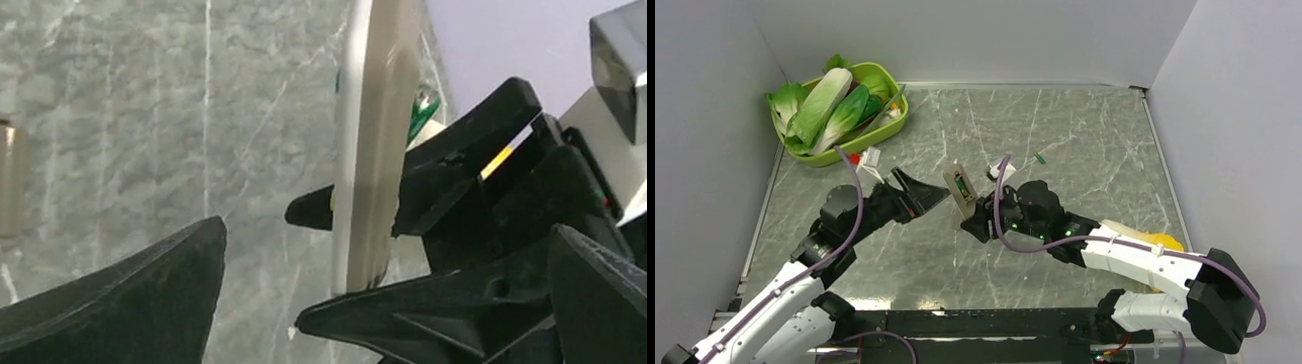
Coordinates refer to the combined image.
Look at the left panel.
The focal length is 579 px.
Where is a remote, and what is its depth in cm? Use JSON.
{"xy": [375, 105], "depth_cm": 15.9}
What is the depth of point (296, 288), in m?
0.457
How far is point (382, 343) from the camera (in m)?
0.239
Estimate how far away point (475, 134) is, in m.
0.256
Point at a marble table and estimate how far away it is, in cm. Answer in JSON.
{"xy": [117, 75], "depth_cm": 35.9}
